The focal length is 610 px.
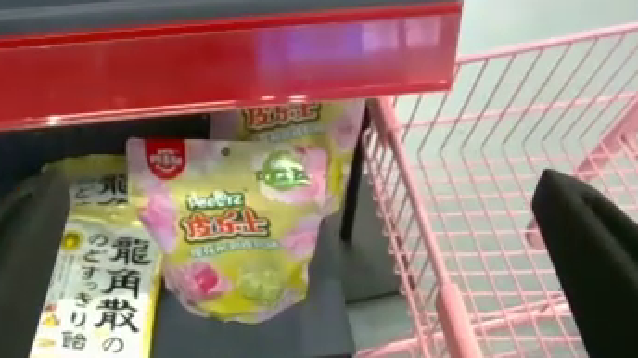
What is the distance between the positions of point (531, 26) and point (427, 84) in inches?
70.27

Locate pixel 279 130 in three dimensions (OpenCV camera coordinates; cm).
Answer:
(-4.3, -4.8, 62.3)

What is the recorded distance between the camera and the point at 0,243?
3.73 inches

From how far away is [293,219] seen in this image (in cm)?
52.2

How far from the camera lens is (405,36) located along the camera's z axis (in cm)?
27.8

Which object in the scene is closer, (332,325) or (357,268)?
(332,325)

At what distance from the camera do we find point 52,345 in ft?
1.828

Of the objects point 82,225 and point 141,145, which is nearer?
point 141,145

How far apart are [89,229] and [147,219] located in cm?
14.2

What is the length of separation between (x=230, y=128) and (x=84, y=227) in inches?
7.63

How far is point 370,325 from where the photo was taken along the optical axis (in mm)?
1178

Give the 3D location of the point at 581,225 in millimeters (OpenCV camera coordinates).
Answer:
(46, 8, 113)

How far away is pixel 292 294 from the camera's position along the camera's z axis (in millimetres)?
608

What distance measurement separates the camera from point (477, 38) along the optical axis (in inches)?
74.19

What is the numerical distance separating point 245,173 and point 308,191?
0.181 ft

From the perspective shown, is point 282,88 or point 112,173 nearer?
point 282,88

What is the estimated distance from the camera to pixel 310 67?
0.275 m
